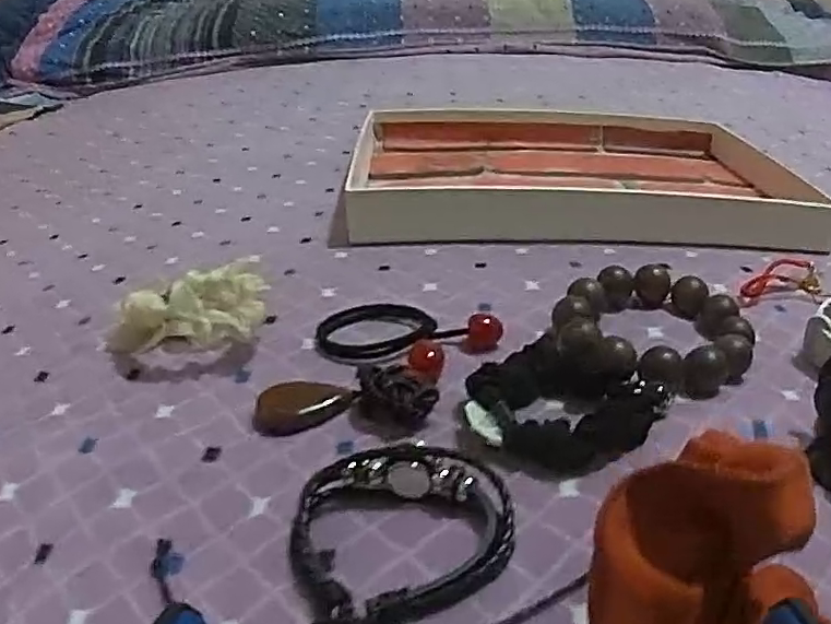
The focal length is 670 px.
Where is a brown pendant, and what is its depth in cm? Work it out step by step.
Position in the image: (294, 405)
Edges: (254, 408), (347, 408)
Apparent size = 347 - 254 = 93 px
True size: about 3.6 cm
Distance from the camera = focal length * true size / apparent size = 670 * 3.6 / 93 = 25.9 cm
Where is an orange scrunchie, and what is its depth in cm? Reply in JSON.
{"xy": [683, 593], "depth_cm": 13.0}
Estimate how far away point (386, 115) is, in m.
0.560
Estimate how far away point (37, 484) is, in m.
0.216
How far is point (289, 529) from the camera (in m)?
0.211
